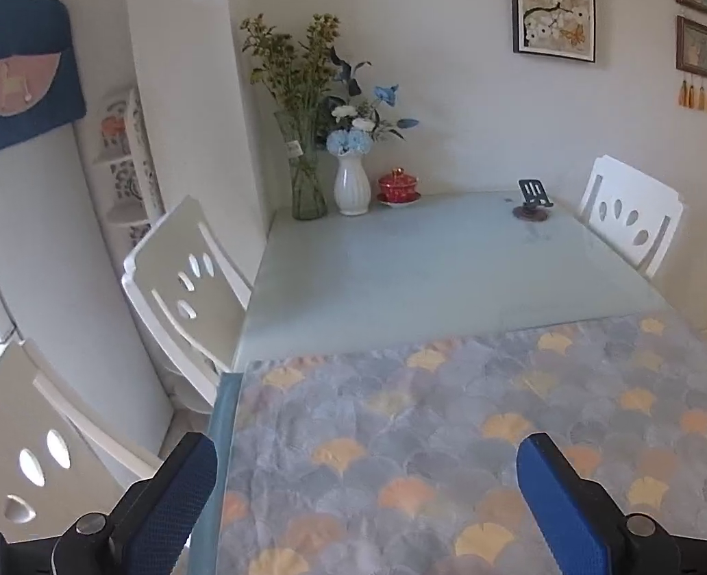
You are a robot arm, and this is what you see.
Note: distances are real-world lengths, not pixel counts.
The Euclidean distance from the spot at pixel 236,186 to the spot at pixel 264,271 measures 234 mm.
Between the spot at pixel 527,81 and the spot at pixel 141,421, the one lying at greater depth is the spot at pixel 141,421.
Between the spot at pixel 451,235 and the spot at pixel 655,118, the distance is 878 mm.
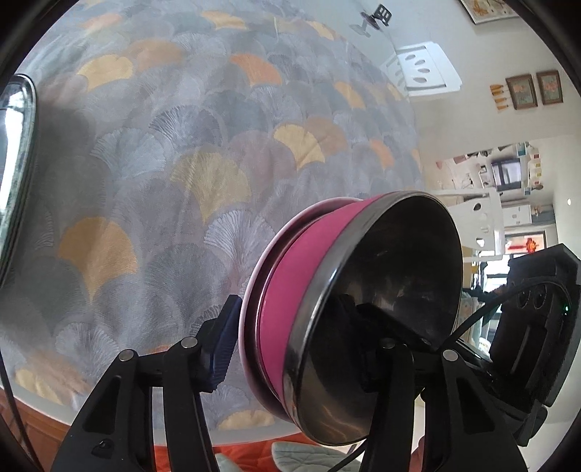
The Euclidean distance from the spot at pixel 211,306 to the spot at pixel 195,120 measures 131 mm.
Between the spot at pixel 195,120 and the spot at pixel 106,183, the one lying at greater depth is the spot at pixel 195,120.
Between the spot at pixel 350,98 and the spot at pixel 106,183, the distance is 286 mm.
